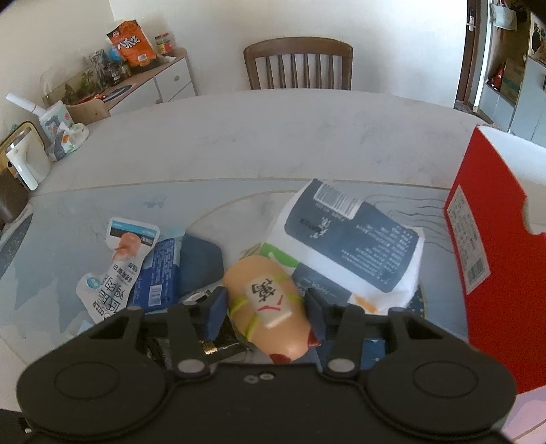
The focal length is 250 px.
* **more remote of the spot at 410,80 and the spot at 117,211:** the spot at 410,80
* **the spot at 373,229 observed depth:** 6.2in
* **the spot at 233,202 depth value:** 10.8in
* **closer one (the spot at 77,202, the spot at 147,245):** the spot at 147,245
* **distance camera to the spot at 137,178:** 13.1in
